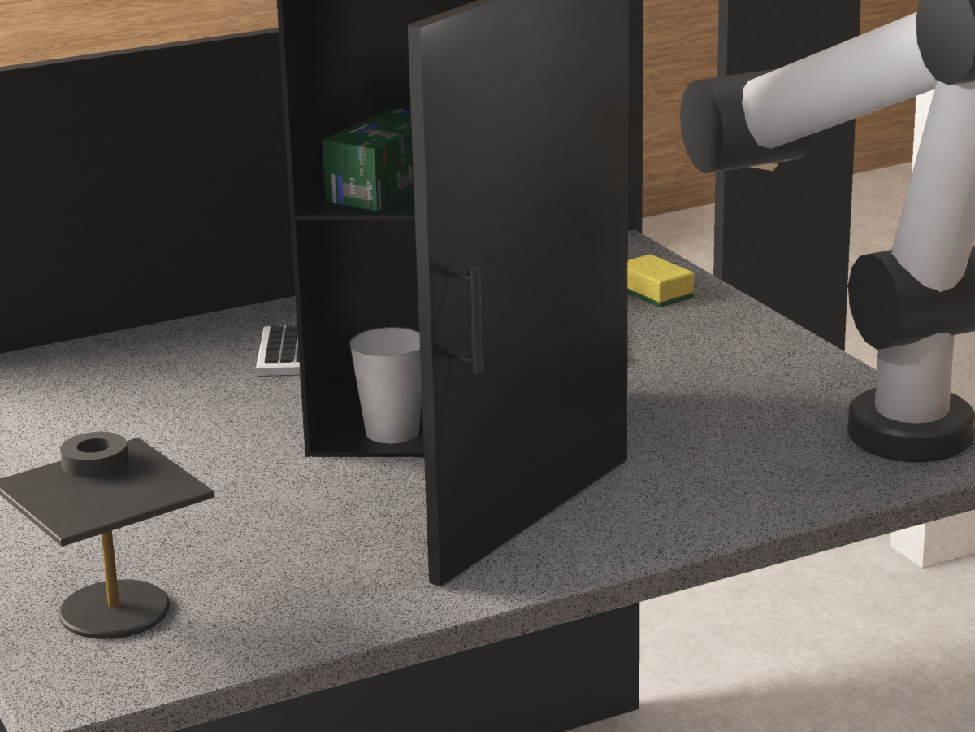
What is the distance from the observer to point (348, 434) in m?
2.417

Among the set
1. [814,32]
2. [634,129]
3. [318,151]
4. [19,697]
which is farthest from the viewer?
[814,32]

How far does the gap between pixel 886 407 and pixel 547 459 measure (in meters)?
0.405

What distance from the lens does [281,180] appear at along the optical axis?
276.2 centimetres

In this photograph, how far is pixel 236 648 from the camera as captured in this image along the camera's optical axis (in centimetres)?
200.2

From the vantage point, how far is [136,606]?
206.3 cm

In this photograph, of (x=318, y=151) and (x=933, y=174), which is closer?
(x=933, y=174)

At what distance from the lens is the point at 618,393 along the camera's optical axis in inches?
90.55

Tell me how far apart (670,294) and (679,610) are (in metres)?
1.011

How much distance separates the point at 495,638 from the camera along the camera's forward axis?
2.056 meters

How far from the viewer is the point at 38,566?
2.158 meters

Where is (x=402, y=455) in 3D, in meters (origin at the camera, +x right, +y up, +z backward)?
(-0.094, -0.098, -2.370)

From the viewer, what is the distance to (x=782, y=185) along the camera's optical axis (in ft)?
12.951

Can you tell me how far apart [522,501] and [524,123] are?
39.6 cm

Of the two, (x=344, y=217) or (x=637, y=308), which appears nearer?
(x=344, y=217)

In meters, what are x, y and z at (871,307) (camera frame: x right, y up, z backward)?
(0.413, 0.063, -2.310)

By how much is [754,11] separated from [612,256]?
5.500 feet
